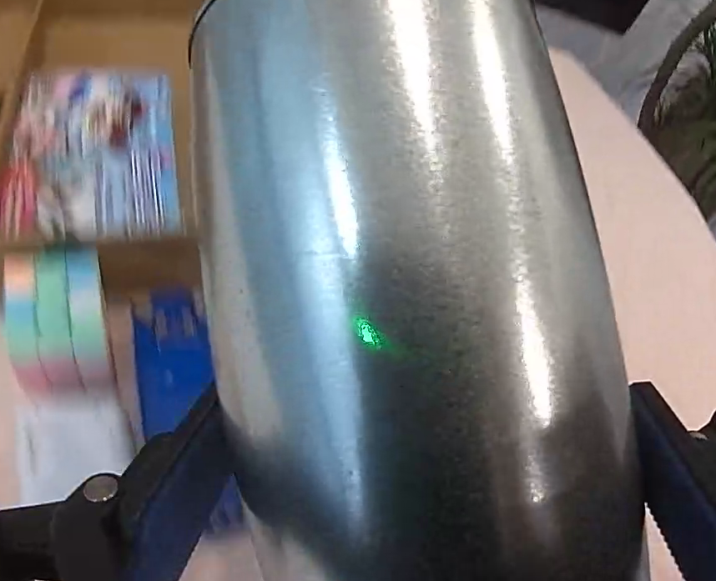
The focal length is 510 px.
I wonder if the spot at pixel <429, 428> is further away from the camera than the pastel puzzle cube at <52, 322>. Return a boolean. false
What distance is the tall silver metal can at <396, 202> from the camera at? I need it in cm. No need to be exact. Leave out the unit. 8
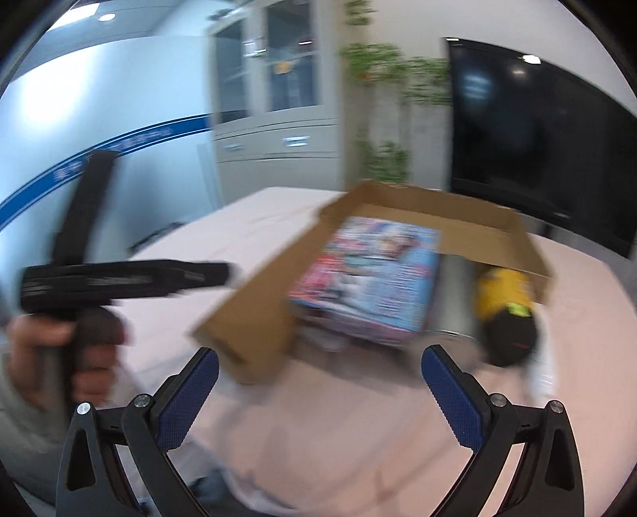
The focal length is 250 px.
I wonder if the spot at pixel <307, 151> is further away from the camera than the spot at pixel <184, 157>. Return a boolean. false
What distance is the spot at pixel <317, 152> from the camera at? I need it in cm. No need to be exact. Leave out the unit. 104
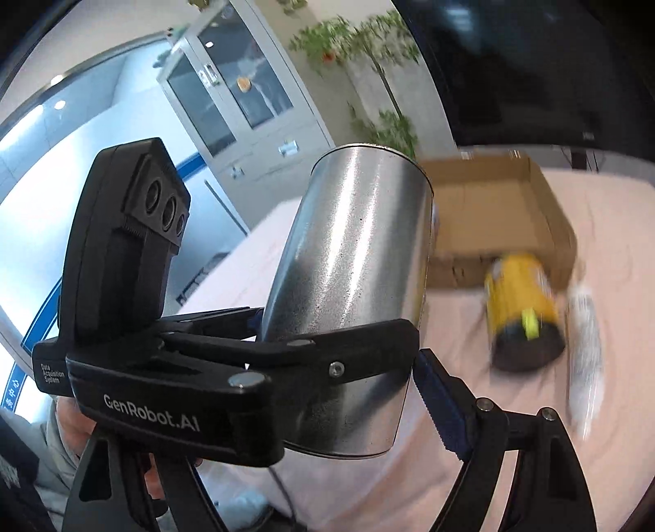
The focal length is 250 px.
I wonder if the spot at pixel <253, 258> is further away from the camera than the black lid at <525, 351>. Return a boolean. true
What distance is the spot at pixel <190, 113> from the camera at? I need it in cm. No need to be exact. Leave out the unit. 106
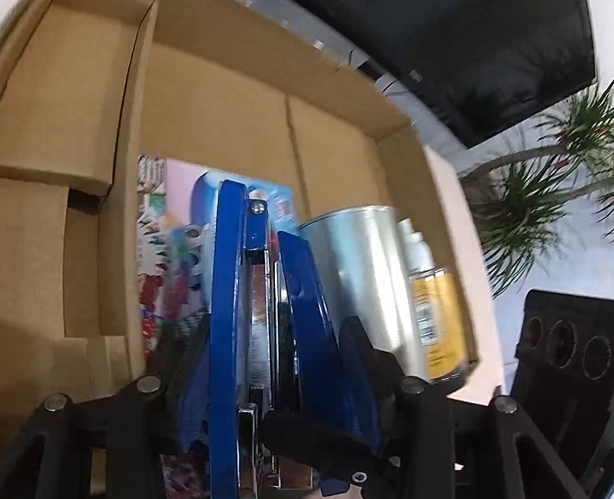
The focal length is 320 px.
I wonder if the cardboard divider at <125, 168> is further away from the camera than the yellow spray bottle at <436, 310>. Return a boolean. false
What distance is the colourful picture box at <167, 252> from the camera at? I need it in cm. No need to be exact. Leave out the unit. 15
